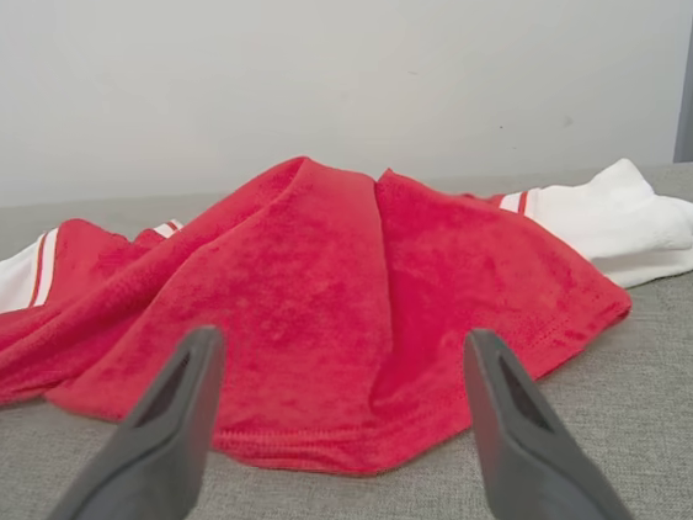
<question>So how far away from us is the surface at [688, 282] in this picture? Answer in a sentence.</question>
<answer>Seen from the camera, the surface at [688, 282] lies at a depth of 0.305 metres.</answer>
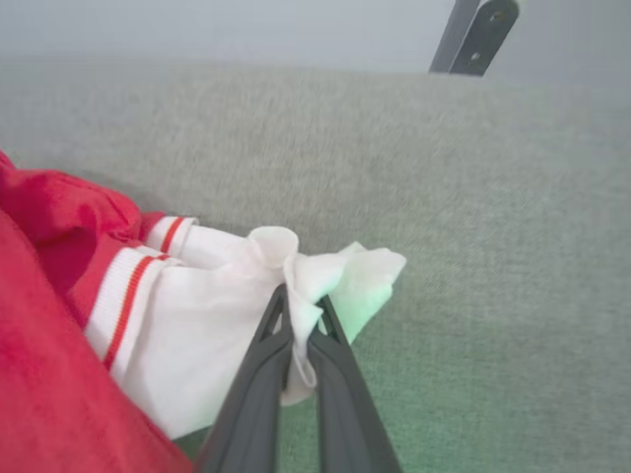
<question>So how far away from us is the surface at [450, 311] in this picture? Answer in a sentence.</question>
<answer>Seen from the camera, the surface at [450, 311] lies at a depth of 0.167 metres.</answer>
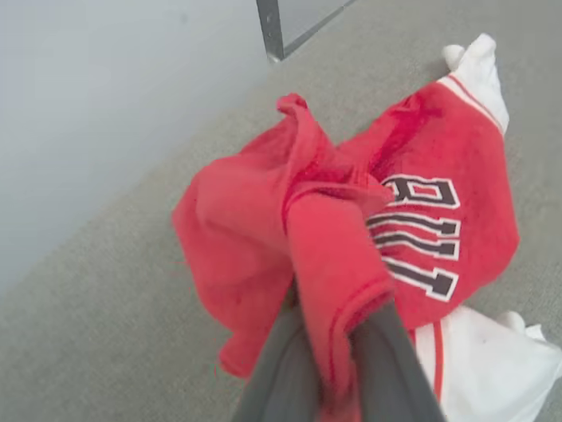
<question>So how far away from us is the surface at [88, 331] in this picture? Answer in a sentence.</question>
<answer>Seen from the camera, the surface at [88, 331] lies at a depth of 0.266 metres.</answer>
